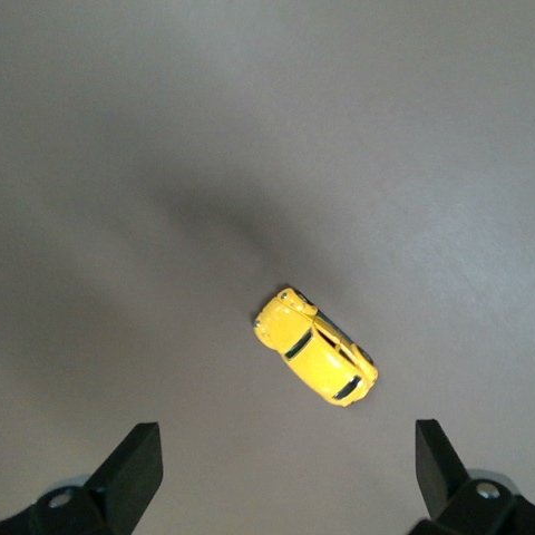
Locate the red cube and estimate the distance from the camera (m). Red cube not visible
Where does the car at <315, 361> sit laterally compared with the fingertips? Right: 0.011 m
